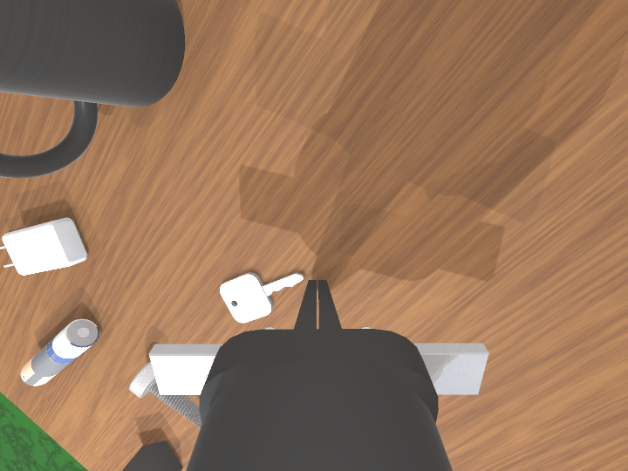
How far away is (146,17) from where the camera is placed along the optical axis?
0.136 metres

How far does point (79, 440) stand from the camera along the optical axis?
279 mm

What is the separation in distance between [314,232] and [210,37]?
108mm

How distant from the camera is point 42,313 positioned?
245mm

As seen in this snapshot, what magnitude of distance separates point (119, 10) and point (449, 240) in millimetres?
167

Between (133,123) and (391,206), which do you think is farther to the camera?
(133,123)

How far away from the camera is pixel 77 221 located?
0.692 feet

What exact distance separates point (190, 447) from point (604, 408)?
262 mm

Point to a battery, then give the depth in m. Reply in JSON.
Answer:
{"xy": [60, 351], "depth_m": 0.220}

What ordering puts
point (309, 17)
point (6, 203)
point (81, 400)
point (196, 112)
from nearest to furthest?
point (309, 17)
point (196, 112)
point (6, 203)
point (81, 400)

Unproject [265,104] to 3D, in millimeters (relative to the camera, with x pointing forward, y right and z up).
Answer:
(159, -24, 64)

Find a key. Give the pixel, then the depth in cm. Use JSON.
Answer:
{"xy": [253, 295], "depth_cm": 18.9}

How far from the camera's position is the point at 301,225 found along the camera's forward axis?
0.566 ft

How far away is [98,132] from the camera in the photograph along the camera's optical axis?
18.8 centimetres

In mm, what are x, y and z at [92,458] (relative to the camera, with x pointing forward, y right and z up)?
(282, -192, -194)

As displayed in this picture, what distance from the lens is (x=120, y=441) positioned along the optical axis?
0.265 m

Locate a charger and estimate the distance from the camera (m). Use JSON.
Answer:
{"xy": [44, 247], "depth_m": 0.200}

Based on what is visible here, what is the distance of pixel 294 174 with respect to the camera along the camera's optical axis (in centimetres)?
16.6

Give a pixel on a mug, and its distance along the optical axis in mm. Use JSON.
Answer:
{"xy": [86, 64], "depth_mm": 122}

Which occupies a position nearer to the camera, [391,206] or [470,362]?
[470,362]

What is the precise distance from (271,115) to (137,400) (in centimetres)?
23.2

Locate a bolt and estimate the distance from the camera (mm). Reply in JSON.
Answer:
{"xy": [175, 401], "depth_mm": 214}
